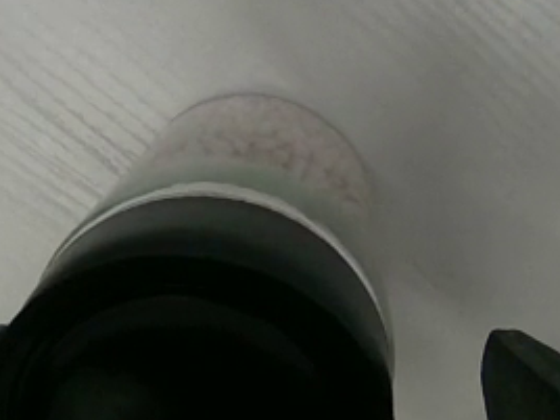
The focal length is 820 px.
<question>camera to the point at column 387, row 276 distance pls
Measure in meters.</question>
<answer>0.219 meters.</answer>
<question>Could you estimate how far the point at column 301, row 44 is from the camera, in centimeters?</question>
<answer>20.3 centimeters.</answer>
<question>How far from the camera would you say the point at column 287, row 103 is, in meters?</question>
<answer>0.206 meters.</answer>
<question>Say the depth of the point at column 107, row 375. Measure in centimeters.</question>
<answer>10.9 centimeters.</answer>
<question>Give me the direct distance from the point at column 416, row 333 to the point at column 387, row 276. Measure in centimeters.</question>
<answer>1.9 centimeters.</answer>
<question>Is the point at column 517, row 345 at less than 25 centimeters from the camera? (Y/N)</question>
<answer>Y.</answer>
